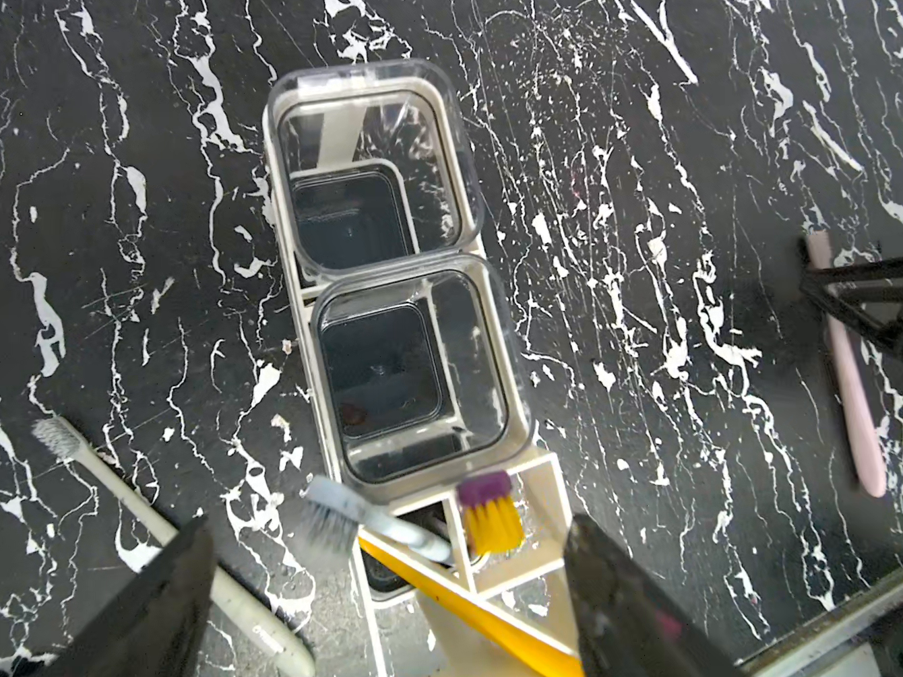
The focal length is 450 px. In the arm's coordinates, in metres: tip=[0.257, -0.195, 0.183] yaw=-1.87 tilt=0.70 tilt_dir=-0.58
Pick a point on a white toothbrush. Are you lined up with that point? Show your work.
White toothbrush: pixel (59, 436)
Where the gripper would land if lowered straight down: (348, 474)
Offset right in the image ≈ -0.130 m
Offset up in the image ≈ 0.007 m
Image right, in the arm's axes = (cos(yaw), sin(yaw)) = (cos(-1.87), sin(-1.87)) = (-0.295, -0.956)
Image up, in the arm's axes = (-sin(yaw), cos(yaw)) = (0.956, -0.295)
Move = offset right × image right + offset up × image up = -0.130 × (-0.295, -0.956) + 0.007 × (0.956, -0.295) = (0.045, 0.122) m
Goal = tip + move = (0.257, -0.195) + (0.045, 0.122) = (0.302, -0.073) m
Distance to move = √(0.045² + 0.122²) = 0.130 m
Lined up (within 0.02 m)? 0.130 ≥ 0.02, so no
